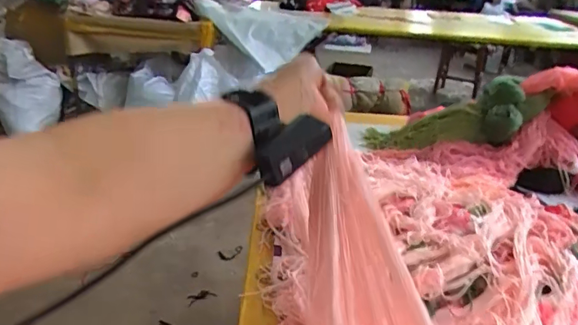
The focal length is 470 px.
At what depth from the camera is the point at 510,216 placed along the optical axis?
584mm

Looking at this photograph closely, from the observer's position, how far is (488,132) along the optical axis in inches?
34.28

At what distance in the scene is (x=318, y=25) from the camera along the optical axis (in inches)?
97.52

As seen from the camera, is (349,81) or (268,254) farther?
(349,81)

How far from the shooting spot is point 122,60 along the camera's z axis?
8.969ft

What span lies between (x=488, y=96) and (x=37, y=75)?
239.9 cm

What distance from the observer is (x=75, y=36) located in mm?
2529

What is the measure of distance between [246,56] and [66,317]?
1197 millimetres

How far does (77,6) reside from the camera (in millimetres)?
2478

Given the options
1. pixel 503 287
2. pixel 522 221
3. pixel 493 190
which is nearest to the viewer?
pixel 503 287

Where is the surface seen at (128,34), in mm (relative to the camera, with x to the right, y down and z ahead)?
(-770, -615, 2247)

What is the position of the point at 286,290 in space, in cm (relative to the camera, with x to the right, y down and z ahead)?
(-0.2, 13.8, 50.5)

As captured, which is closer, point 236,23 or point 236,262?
point 236,262

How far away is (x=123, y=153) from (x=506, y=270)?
37.7cm

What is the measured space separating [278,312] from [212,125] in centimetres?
23.4

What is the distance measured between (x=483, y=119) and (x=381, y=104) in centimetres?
135.5

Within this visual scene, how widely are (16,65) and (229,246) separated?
169.3 cm

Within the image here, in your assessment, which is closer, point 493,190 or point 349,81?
point 493,190

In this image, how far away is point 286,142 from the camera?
37.9 cm

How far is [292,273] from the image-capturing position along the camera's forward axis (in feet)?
1.681

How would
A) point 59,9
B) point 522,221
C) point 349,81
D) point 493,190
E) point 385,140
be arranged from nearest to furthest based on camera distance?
point 522,221 < point 493,190 < point 385,140 < point 349,81 < point 59,9

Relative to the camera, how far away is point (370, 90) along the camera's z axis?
2368mm

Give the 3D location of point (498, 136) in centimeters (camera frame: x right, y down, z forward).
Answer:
(38.4, -4.8, 85.9)
